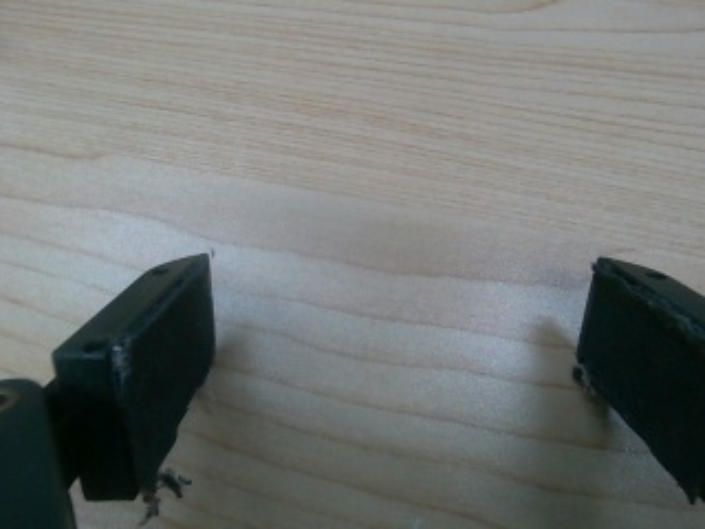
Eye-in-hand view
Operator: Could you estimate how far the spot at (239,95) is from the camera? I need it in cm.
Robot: 13.7
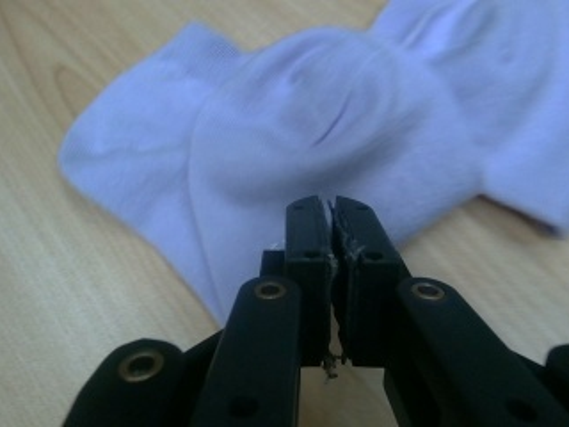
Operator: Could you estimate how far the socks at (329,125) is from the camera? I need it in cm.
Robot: 10.1
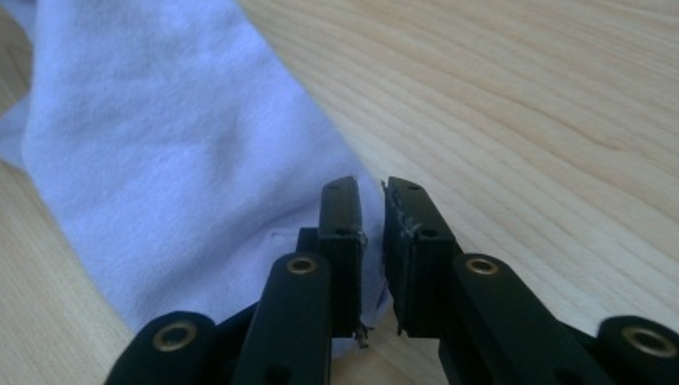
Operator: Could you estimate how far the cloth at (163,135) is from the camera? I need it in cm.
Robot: 12.6
